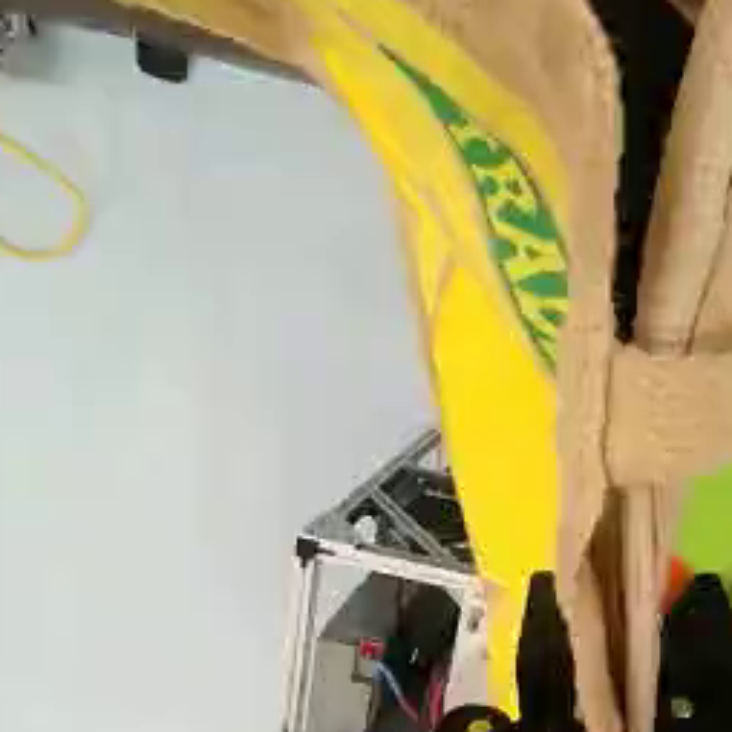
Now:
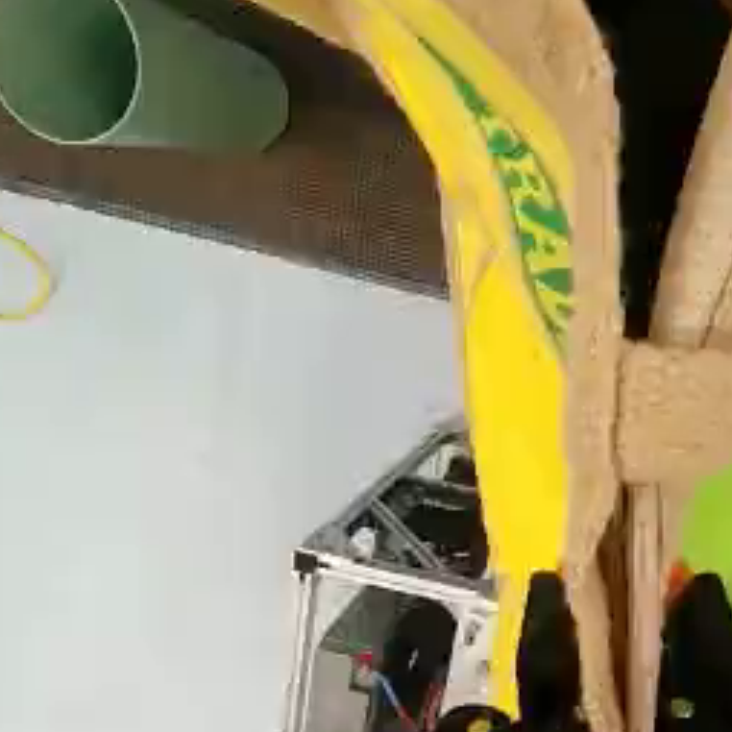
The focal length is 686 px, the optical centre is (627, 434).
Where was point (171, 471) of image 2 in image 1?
[205, 417]
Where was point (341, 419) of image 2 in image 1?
[382, 362]
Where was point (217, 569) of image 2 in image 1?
[250, 521]
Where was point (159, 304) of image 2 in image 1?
[197, 241]
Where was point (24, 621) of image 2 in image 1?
[48, 577]
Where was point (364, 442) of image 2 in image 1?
[405, 386]
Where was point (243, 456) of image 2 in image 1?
[280, 402]
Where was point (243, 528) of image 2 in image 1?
[278, 478]
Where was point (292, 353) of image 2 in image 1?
[333, 292]
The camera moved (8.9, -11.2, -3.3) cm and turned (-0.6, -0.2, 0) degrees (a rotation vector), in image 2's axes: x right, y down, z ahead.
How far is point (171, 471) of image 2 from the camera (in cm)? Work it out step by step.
Match in image 1: (205, 417)
Lens distortion: small
Corrected for the turn = (205, 417) rotated by (0.6, 0.2, 0) degrees = (208, 410)
Shift in y = 410 - 471 = -61 px
Pixels from centre = 410 - 434 = -24 px
Depth = (focal length * move down - pixels from centre * move ahead) / shift = (686 * (-11.2) - (-24) * (-3.3)) / (-61) = (-7683.2 - 79.2) / (-61) = -7762.4 / (-61) = 127.3 cm
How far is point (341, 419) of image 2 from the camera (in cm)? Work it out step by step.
Match in image 1: (382, 362)
Lens distortion: small
Corrected for the turn = (382, 362) rotated by (0.6, 0.2, 0) degrees = (384, 355)
Shift in y = 355 - 419 = -64 px
Pixels from centre = 355 - 434 = -79 px
Depth = (focal length * move down - pixels from centre * move ahead) / shift = (686 * (-11.2) - (-79) * (-3.3)) / (-64) = (-7683.2 - 260.7) / (-64) = -7943.9 / (-64) = 124.1 cm
